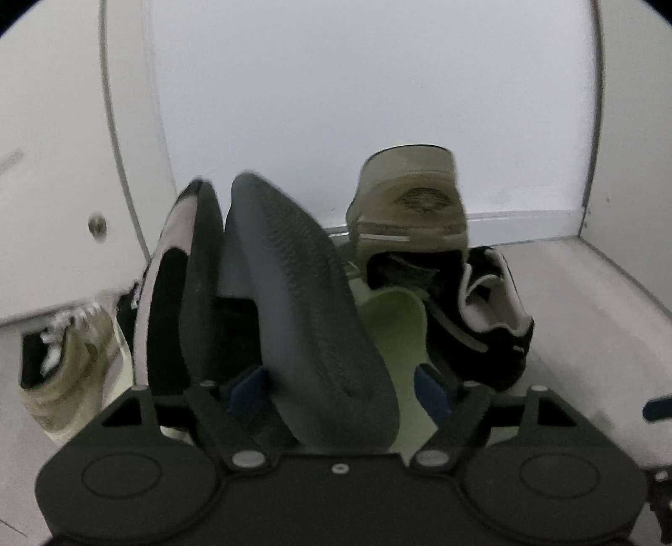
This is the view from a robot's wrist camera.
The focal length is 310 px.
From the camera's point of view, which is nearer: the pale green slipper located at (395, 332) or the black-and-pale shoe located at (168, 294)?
black-and-pale shoe
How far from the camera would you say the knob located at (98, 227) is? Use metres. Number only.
0.34
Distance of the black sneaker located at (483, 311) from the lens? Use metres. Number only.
0.28
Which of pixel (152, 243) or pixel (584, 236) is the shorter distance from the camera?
pixel (152, 243)
